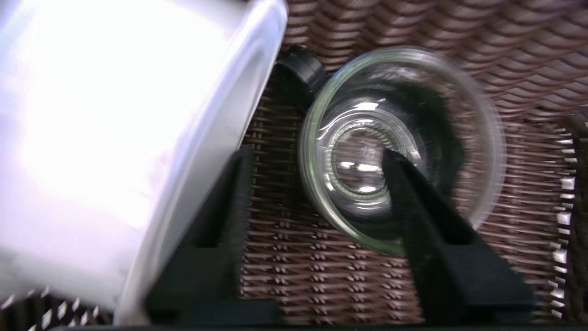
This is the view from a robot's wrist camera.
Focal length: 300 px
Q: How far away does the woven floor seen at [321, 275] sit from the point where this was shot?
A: Depth: 16.9 cm.
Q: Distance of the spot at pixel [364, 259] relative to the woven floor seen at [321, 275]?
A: Around 2.7 cm, point to point.
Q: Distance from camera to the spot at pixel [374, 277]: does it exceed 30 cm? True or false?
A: false
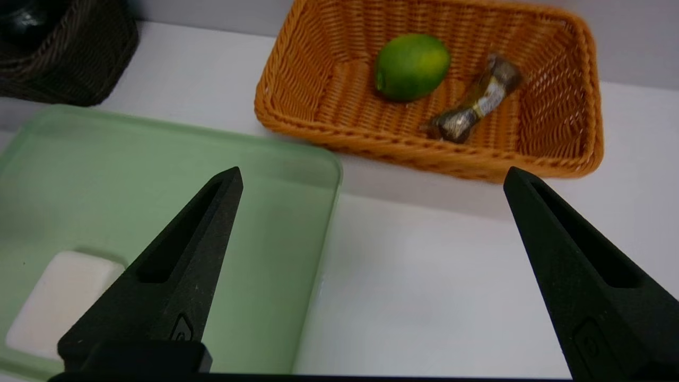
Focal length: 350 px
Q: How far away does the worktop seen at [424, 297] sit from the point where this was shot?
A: Depth: 31.3 cm.
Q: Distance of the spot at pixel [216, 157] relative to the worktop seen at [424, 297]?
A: Around 26.4 cm, point to point.
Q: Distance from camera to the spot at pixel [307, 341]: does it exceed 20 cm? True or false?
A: true
